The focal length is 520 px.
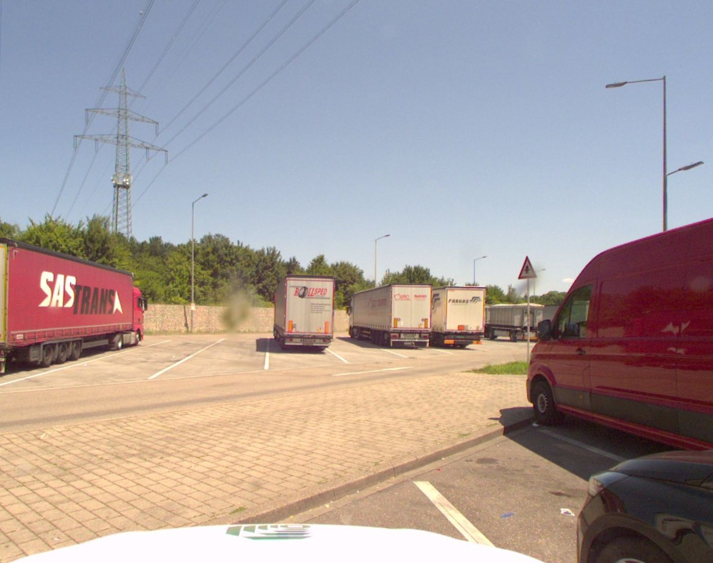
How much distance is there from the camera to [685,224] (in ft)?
19.7

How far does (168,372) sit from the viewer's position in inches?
639

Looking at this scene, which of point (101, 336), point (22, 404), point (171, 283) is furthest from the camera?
point (171, 283)

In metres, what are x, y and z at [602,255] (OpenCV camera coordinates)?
(3.02, -0.29, 7.40)

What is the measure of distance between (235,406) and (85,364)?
39.6 feet

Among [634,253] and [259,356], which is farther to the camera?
[259,356]

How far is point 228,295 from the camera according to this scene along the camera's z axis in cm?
5402

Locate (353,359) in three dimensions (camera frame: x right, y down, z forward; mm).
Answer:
(-325, 3586, 24185)

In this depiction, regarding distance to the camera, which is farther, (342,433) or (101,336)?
(101,336)

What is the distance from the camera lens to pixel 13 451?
16.5ft

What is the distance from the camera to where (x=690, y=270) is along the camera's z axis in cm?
577

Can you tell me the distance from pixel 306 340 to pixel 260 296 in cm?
3116

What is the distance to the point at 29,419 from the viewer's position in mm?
7397

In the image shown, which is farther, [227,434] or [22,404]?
[22,404]

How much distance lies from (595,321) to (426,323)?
2595 centimetres

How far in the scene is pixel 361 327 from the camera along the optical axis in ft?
143

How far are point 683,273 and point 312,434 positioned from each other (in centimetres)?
433

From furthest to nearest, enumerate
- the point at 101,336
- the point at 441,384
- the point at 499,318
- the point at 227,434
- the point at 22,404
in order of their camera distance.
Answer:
the point at 499,318, the point at 101,336, the point at 441,384, the point at 22,404, the point at 227,434

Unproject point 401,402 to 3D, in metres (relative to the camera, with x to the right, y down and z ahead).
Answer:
(0.73, 2.19, 9.64)

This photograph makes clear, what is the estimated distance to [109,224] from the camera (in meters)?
44.6

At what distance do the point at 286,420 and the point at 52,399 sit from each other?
588 centimetres

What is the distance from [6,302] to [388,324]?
23.0 m

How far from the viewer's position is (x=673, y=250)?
6073 millimetres
